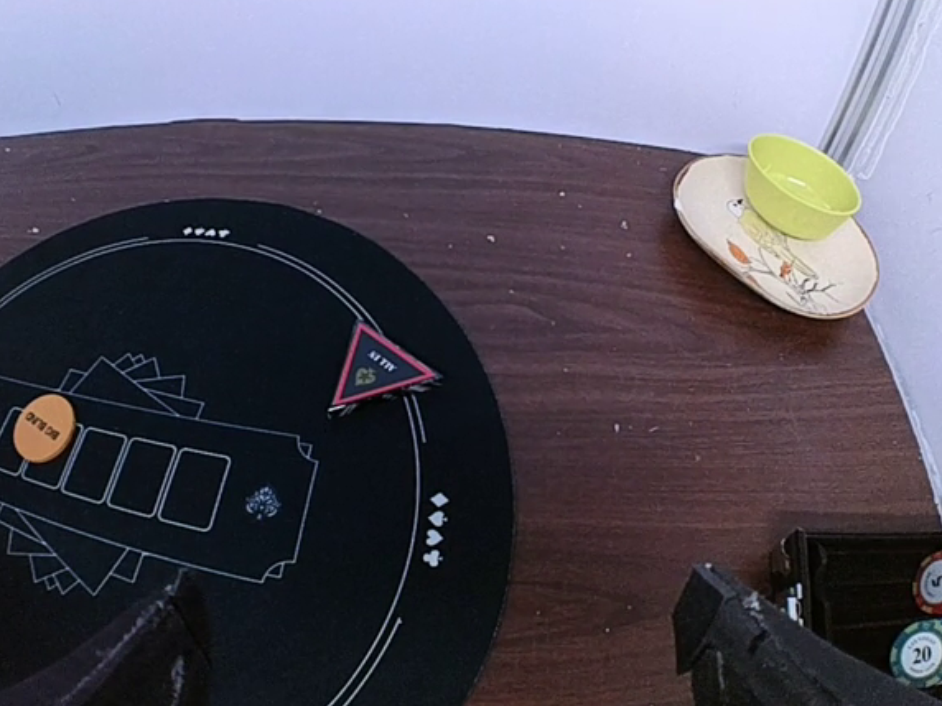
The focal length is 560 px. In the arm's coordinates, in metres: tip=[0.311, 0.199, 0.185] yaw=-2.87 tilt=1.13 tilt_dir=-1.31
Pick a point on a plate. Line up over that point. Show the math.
Plate: at (728, 244)
Where the gripper would land: (445, 677)
Offset right in the image ≈ 0.233 m
Offset up in the image ≈ 0.290 m
Image right, in the arm's axes = (cos(yaw), sin(yaw)) = (cos(-2.87), sin(-2.87)) = (-0.963, -0.268)
Image up, in the arm's axes = (-sin(yaw), cos(yaw)) = (0.268, -0.963)
Move = offset right × image right + offset up × image up = 0.233 × (-0.963, -0.268) + 0.290 × (0.268, -0.963) = (-0.147, -0.342) m
Goal = tip + move = (0.311, 0.199) + (-0.147, -0.342) = (0.164, -0.143) m
Length of the move = √((-0.147)² + (-0.342)²) = 0.372 m
Lined up already (within 0.02 m)? 0.372 ≥ 0.02, so no
